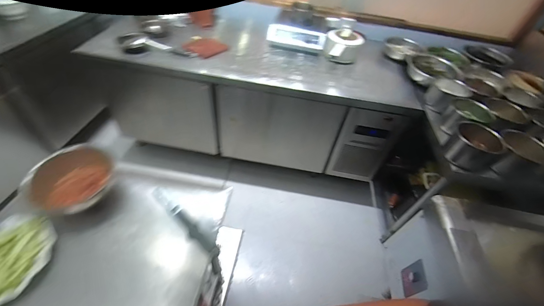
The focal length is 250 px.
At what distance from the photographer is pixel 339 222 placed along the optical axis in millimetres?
1626

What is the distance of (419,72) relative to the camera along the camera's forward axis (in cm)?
129.6

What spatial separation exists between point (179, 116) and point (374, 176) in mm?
1395

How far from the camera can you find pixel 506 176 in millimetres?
991

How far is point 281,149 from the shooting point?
1.89 m

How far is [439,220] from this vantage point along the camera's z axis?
82.0 centimetres

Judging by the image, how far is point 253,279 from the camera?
1.35 meters

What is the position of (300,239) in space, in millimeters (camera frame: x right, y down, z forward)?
(179, 532, 1537)

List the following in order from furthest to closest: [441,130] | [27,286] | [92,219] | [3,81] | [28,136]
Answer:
1. [28,136]
2. [3,81]
3. [441,130]
4. [92,219]
5. [27,286]

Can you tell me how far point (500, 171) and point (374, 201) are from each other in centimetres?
86.1

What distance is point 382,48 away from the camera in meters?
1.77

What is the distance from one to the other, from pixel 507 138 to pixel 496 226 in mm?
368

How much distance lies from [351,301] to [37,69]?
2122 millimetres

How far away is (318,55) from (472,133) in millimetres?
869

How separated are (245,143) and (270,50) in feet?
2.35

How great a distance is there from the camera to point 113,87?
1668 millimetres

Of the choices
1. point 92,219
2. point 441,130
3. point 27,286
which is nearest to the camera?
point 27,286

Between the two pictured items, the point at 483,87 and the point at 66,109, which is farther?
the point at 66,109

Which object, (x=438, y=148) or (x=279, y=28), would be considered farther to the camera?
(x=279, y=28)

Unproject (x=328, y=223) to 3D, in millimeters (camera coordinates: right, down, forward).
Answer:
(364, 459, 1612)

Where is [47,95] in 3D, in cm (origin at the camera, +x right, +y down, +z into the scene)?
(-128.4, -32.6, 142.2)

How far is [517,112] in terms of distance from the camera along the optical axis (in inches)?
44.16

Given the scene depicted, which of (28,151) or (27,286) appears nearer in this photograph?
(27,286)
